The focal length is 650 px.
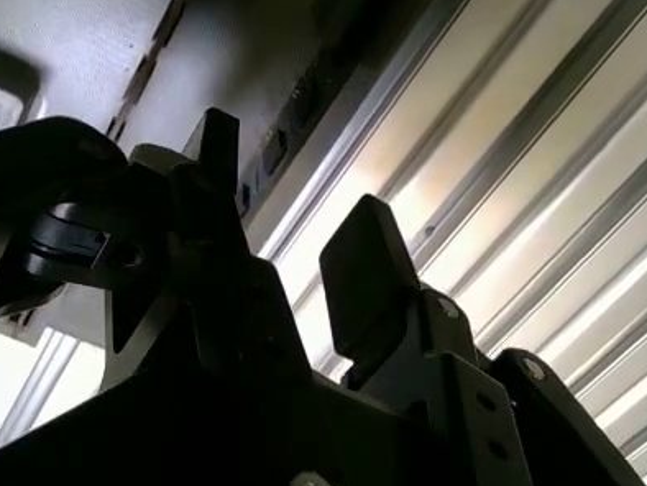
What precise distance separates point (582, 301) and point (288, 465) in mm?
170

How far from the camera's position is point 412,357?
0.110m

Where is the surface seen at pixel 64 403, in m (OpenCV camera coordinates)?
(-0.090, 0.056, 0.222)

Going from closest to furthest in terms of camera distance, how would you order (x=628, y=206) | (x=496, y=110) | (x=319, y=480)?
(x=319, y=480)
(x=496, y=110)
(x=628, y=206)

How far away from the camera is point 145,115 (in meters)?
0.159

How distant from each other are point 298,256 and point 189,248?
9.6cm

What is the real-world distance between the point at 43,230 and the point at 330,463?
0.054 meters

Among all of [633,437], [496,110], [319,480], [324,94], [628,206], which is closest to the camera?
[319,480]

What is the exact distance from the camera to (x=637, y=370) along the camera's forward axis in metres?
0.232

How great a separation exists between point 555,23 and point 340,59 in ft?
0.205

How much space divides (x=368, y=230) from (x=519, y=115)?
0.062 metres

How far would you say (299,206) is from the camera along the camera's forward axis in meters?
0.186

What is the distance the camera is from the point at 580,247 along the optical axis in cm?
20.2

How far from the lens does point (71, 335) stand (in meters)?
0.196

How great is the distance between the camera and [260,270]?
3.88 inches

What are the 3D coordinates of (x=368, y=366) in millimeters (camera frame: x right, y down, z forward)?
(8, 23, 124)

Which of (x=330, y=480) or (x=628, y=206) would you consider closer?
(x=330, y=480)

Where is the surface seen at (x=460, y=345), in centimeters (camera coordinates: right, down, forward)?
(2.3, 1.7, 11.4)

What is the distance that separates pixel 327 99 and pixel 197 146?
0.103 ft

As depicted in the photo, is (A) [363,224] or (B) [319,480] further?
(A) [363,224]

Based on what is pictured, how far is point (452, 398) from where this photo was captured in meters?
0.092

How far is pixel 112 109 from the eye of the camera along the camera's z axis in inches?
6.19

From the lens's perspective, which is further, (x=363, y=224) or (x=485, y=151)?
(x=485, y=151)
